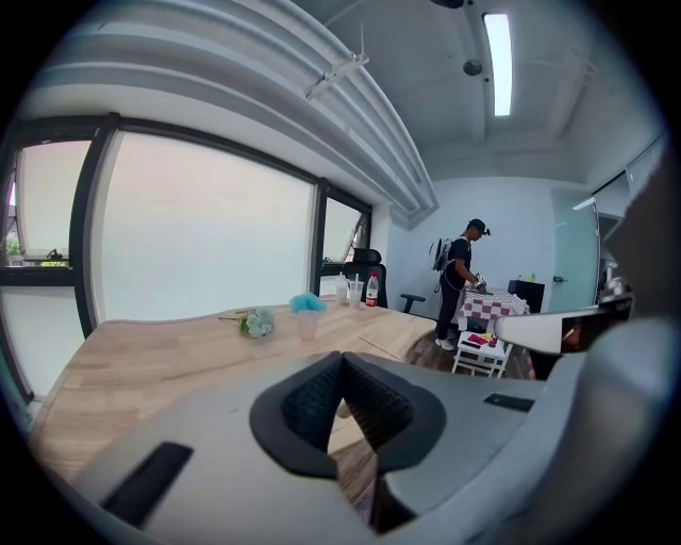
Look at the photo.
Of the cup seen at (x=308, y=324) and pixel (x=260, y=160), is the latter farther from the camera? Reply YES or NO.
YES
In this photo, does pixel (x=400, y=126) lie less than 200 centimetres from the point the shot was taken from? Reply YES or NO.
YES
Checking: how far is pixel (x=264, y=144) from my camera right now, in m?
0.847 metres
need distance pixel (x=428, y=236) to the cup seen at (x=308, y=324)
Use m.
2.636 metres
